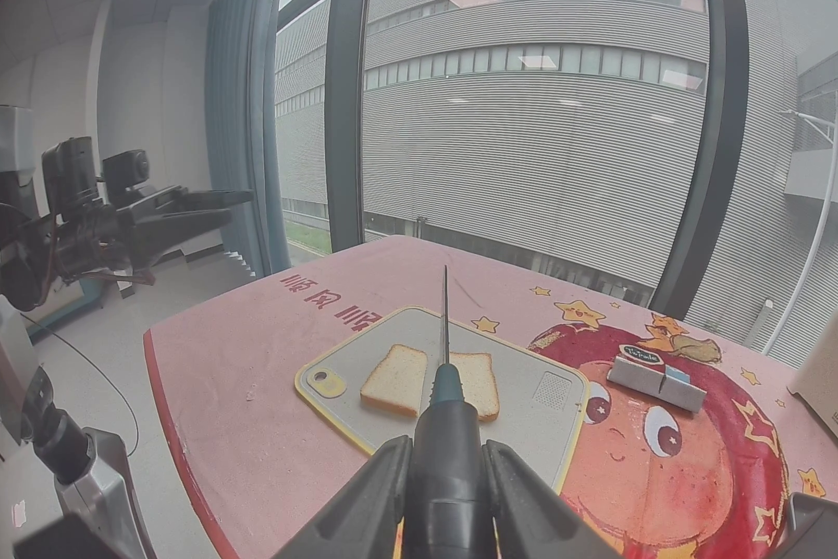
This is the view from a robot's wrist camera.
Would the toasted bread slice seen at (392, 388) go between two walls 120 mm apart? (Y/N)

Y.

